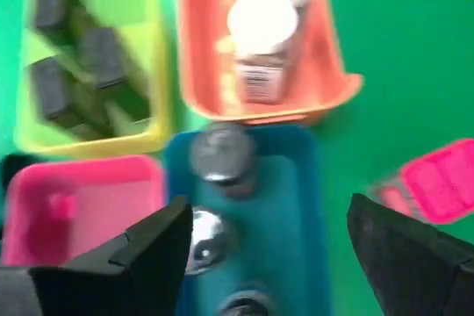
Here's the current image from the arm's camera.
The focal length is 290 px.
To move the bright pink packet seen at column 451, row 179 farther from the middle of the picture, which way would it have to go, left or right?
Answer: Right.
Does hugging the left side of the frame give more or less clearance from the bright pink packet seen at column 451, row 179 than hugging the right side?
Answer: More.
